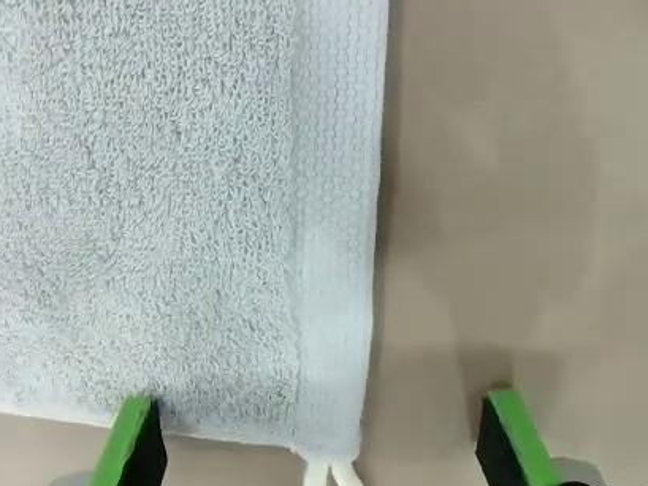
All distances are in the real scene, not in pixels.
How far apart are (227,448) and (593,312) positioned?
103 millimetres

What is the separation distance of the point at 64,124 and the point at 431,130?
81mm

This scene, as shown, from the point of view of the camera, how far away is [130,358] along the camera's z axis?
5.56 inches

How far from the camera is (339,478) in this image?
0.497ft

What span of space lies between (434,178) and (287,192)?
32mm

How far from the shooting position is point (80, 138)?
0.12 m

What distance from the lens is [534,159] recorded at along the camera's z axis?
0.12m

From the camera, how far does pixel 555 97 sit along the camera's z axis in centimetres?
11.3

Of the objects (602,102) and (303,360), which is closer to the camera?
(602,102)

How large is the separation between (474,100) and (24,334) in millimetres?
128

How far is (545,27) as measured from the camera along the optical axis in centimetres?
10.7

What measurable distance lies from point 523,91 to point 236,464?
122mm

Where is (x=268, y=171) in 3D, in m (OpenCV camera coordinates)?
(-0.012, -0.015, 0.121)

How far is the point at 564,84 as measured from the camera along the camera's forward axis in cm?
11.2

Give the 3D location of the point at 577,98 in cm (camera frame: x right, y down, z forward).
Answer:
(5.4, -3.1, 11.2)

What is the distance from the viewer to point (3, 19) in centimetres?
11.0

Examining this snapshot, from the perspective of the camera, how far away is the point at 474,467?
15.0cm

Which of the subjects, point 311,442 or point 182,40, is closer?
point 182,40

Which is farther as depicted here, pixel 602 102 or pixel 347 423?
pixel 347 423

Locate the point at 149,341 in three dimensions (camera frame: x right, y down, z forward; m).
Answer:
(-0.044, 0.025, 0.139)
